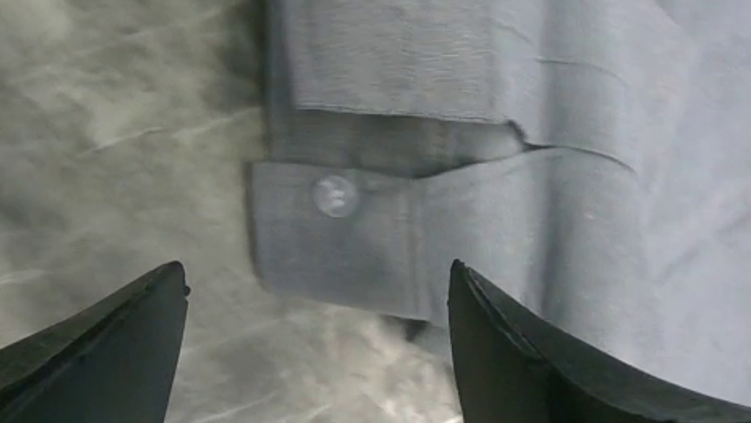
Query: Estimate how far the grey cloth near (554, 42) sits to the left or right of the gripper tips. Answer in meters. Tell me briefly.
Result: Measured left/right from the fingertips, the grey cloth near (554, 42) sits 0.069 meters right.
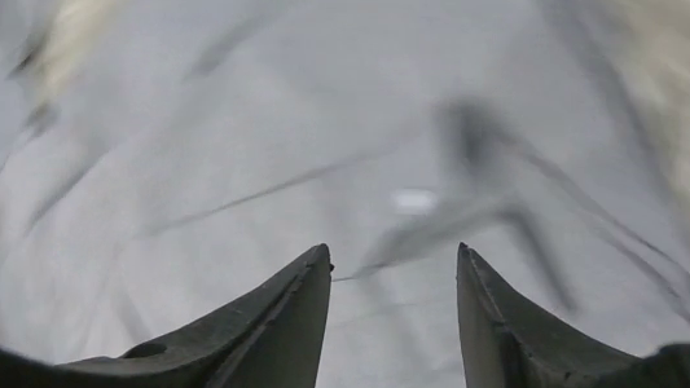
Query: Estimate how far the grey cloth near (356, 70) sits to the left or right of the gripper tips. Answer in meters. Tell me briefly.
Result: Measured left/right from the fingertips, the grey cloth near (356, 70) sits 0.023 meters left.
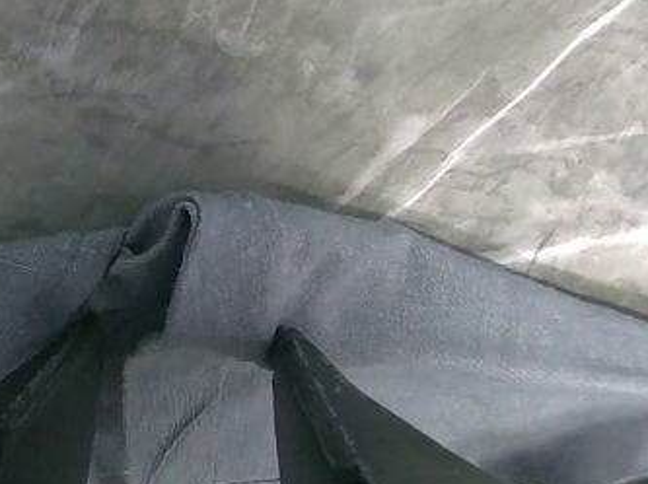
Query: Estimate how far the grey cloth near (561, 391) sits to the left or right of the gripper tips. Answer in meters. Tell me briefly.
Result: Measured left/right from the fingertips, the grey cloth near (561, 391) sits 0.094 meters right.
